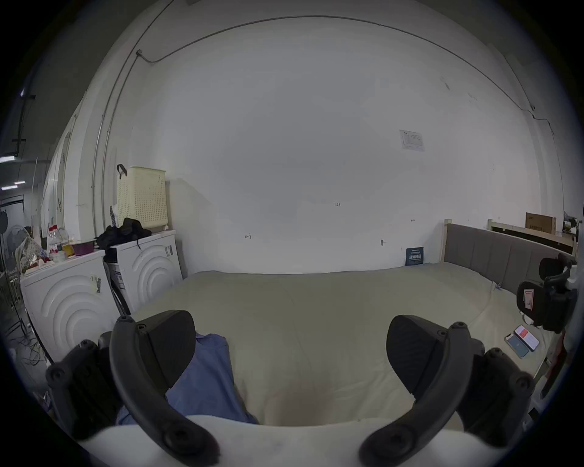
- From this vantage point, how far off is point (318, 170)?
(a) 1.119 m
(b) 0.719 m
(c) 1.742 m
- a
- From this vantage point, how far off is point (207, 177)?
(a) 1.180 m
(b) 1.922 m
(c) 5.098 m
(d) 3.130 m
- a
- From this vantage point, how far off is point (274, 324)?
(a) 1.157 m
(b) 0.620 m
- b
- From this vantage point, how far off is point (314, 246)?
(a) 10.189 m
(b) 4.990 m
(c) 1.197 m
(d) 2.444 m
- c
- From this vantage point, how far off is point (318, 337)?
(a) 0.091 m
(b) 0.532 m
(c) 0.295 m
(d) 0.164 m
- b
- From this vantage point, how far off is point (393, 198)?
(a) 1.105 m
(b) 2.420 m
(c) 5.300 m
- a
